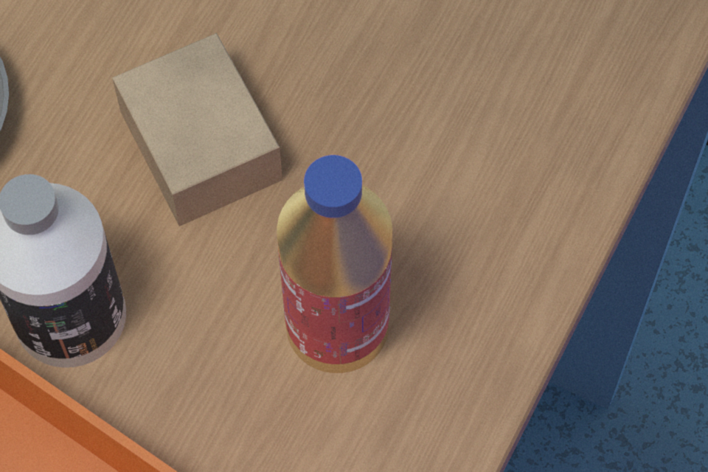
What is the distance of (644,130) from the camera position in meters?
1.19

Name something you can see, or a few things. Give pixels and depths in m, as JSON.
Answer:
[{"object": "box", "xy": [198, 129], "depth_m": 1.134}]

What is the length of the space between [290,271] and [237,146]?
0.15 metres

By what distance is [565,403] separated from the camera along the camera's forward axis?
1.96m

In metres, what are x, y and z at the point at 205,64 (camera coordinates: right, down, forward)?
(-0.093, -0.107, 1.153)

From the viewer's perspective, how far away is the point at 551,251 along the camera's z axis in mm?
1149

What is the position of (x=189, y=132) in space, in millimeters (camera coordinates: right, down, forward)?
(-101, -63, 1133)

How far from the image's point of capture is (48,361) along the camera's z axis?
43.77 inches

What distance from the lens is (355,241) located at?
97.7cm

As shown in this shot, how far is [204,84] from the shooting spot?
114.7 cm

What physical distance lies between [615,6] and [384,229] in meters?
0.31

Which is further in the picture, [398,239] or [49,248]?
[398,239]

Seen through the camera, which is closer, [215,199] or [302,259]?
[302,259]

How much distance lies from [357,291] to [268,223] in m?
0.16

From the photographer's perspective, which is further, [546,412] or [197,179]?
[546,412]

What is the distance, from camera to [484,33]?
121.6 cm

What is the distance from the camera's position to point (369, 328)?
3.502 feet

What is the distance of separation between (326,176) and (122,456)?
0.21 m
